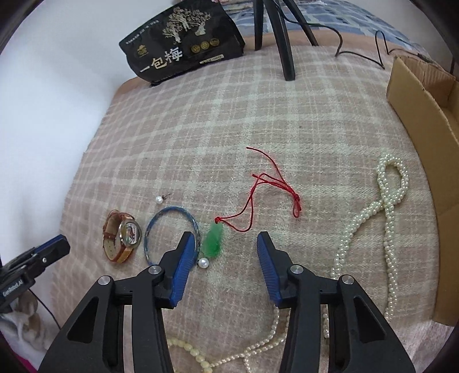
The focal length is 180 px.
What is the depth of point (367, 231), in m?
0.108
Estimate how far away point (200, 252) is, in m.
0.158
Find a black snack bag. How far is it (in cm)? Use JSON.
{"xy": [153, 58], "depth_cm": 26.7}
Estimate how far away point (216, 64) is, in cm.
27.0
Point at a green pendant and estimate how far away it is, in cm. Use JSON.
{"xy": [211, 246], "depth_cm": 15.6}
